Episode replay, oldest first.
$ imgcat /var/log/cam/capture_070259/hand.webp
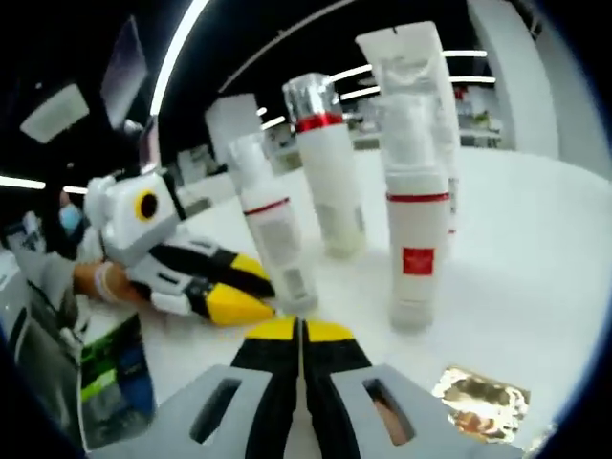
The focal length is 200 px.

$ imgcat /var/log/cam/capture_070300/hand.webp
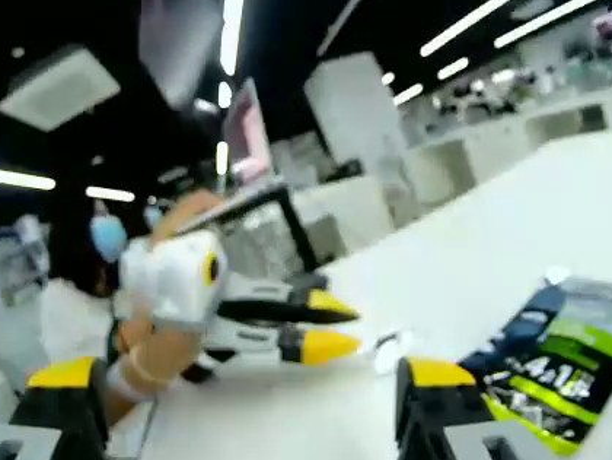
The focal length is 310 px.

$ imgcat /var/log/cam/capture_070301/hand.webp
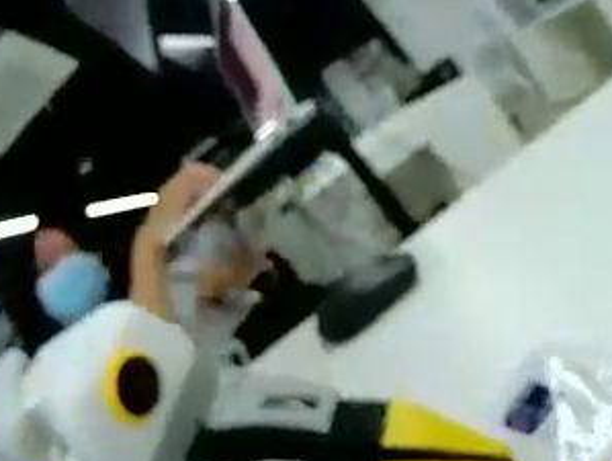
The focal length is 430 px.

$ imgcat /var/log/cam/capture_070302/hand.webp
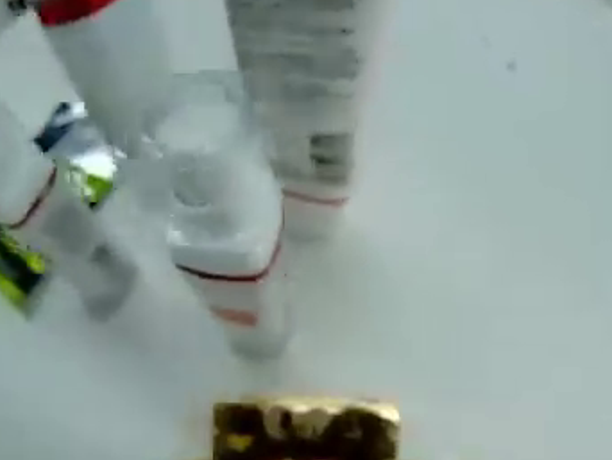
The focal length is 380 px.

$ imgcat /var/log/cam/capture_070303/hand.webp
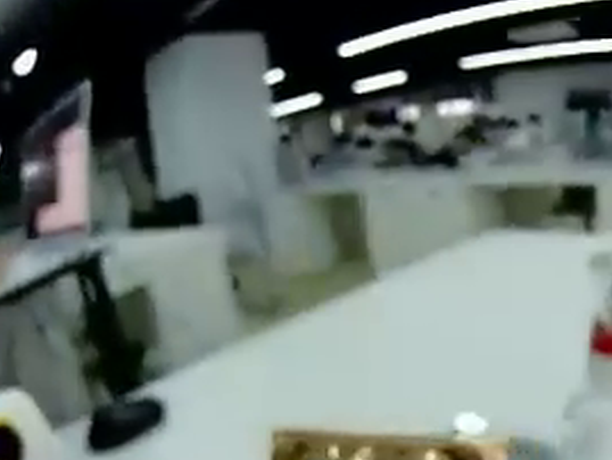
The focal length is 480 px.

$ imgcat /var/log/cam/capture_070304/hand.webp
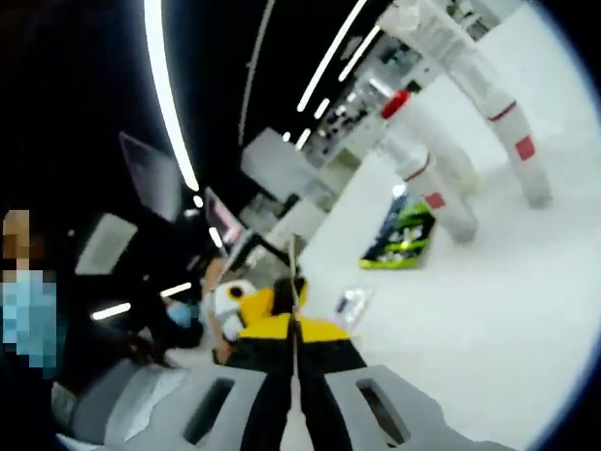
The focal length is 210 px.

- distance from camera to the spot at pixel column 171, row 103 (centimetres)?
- 164.7 cm
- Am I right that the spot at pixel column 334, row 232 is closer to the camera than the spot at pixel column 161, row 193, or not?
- Yes
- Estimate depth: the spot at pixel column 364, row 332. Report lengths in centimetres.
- 18.6 cm
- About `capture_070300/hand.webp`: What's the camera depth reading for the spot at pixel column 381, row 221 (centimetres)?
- 218.9 cm
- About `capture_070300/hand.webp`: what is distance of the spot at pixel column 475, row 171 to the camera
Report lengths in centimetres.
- 285.8 cm
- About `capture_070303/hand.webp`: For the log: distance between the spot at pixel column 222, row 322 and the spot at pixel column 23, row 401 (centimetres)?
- 212.0 cm
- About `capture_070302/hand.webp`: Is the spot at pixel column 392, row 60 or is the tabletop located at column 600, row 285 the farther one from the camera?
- The spot at pixel column 392, row 60
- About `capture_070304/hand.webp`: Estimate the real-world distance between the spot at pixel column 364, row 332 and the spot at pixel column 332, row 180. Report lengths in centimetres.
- 380.7 cm
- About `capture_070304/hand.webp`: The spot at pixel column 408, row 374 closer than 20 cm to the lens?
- Yes
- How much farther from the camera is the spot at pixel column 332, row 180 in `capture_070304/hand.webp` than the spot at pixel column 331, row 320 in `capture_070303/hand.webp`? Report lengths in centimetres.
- 311.6 cm
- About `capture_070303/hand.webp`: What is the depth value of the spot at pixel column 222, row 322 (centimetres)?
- 226.7 cm
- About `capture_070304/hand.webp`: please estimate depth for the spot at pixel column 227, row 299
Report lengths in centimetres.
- 26.8 cm
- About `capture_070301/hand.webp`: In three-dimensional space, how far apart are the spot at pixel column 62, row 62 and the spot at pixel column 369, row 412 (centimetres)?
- 327.9 cm
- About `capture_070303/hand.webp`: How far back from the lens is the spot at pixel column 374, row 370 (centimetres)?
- 51.9 cm
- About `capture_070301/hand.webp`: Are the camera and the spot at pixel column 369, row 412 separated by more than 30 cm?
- No
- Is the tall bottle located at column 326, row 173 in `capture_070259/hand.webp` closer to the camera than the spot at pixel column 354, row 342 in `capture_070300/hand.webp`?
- Yes
